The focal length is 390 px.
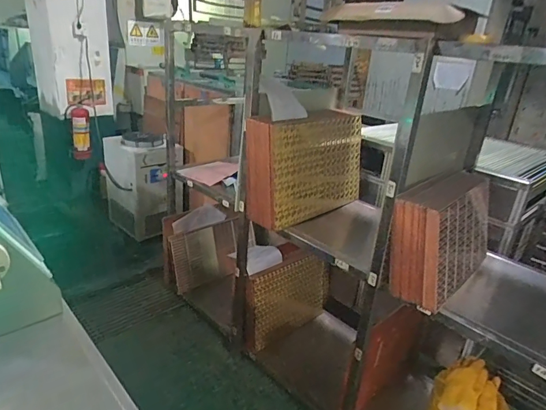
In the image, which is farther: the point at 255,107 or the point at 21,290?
the point at 255,107

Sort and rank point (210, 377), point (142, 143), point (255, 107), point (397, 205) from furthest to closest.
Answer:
point (142, 143) → point (210, 377) → point (255, 107) → point (397, 205)

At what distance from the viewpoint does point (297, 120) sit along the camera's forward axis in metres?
1.447

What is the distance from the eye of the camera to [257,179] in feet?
4.819

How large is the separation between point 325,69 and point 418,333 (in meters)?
1.865

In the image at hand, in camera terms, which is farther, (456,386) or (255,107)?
(255,107)

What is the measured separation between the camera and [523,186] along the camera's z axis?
132.4cm

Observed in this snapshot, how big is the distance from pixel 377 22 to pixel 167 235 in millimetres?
1451

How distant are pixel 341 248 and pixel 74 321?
4.005 feet

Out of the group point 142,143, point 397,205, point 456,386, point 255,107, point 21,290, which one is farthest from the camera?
point 142,143

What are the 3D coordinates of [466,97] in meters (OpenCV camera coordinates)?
(1.256, -0.698, 2.562)

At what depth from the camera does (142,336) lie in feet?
6.640

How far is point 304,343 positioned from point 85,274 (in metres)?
1.435

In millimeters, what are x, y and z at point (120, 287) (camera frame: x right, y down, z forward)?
(-878, 478, 2280)

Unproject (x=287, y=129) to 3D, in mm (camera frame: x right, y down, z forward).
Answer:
(51, -272, 1415)

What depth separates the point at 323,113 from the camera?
5.079 feet

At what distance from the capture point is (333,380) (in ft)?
5.611

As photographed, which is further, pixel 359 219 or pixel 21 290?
pixel 359 219

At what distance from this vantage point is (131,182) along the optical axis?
240.5 cm

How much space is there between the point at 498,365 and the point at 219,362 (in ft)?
3.680

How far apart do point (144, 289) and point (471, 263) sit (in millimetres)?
1690

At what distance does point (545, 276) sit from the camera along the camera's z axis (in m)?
1.250

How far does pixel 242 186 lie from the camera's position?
1.545 metres
